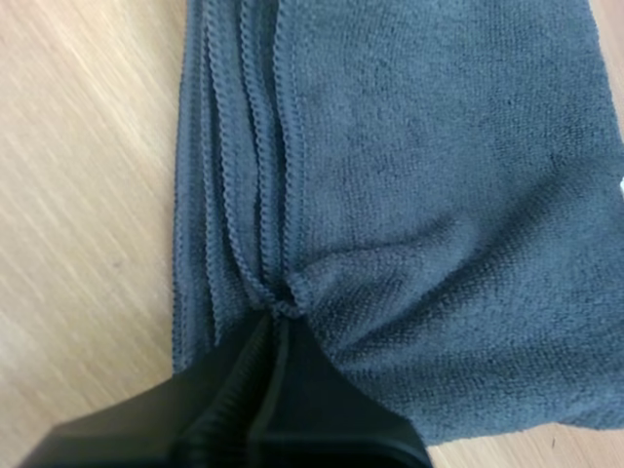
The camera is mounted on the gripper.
**How far would I have to move to get from pixel 512,24 to the towel at pixel 439,194 in a straight line?**
Approx. 8.4cm

**Would you say the towel at pixel 439,194 sits under 20cm away from the camera?**
Yep

**Please tell me the depth of pixel 499,26 as seen from the camera.**
Approx. 15.9cm

**Between pixel 499,26 and pixel 304,297, what's the distance?**
Approx. 14.1cm

**Could you estimate how far pixel 512,24 is from the camera?**
Approx. 16.0cm

